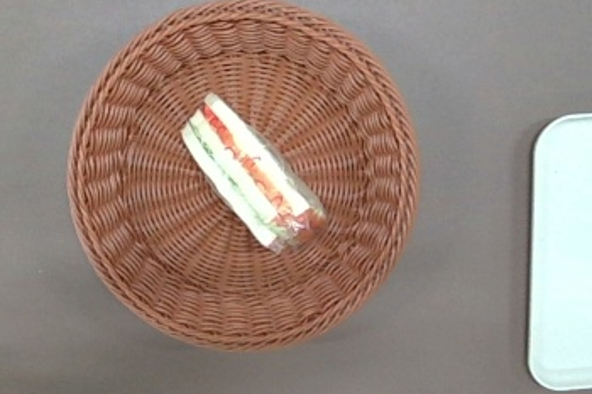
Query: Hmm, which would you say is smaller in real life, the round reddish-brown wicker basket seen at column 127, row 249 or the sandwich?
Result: The sandwich
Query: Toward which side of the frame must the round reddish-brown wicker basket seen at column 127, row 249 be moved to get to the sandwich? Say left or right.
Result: Right
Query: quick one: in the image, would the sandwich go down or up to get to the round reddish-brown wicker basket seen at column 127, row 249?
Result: Down
